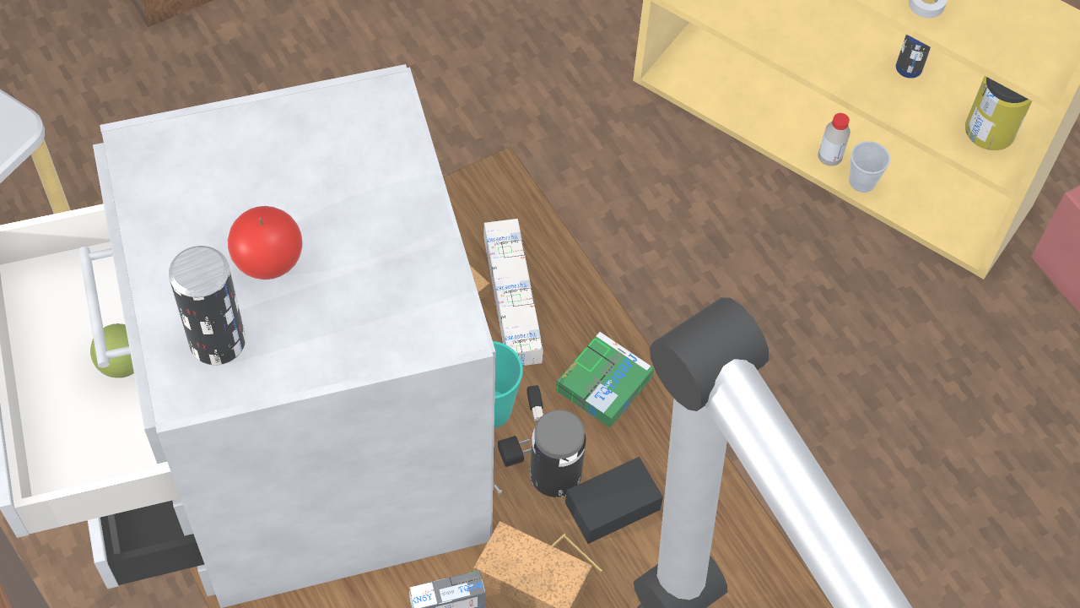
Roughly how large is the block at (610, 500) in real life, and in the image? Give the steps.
Real size ≈ 10.5 cm
Endpoints: (574, 518), (653, 480)
Size in pixels = sqrt((653 - 574)^2 + (518 - 480)^2) = 88 px
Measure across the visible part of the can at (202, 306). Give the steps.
Real size ≈ 5.1 cm
Endpoints: (180, 313), (236, 297)
Size in pixels = sqrt((236 - 180)^2 + (313 - 297)^2) = 58 px
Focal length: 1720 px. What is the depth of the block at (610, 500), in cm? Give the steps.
Depth = focal length * real size / size in pixels = 1720 * 10.5 / 88 = 205.2 cm
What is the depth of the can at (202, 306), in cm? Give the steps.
Depth = focal length * real size / size in pixels = 1720 * 5.1 / 58 = 151.2 cm
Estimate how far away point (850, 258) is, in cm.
317.4
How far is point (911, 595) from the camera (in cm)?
284.3
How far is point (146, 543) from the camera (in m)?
1.902
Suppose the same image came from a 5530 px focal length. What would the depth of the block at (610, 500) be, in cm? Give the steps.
Depth = focal length * real size / size in pixels = 5530 * 10.5 / 88 = 659.8 cm
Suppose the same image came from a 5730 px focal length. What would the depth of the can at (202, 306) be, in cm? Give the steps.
Depth = focal length * real size / size in pixels = 5730 * 5.1 / 58 = 503.8 cm
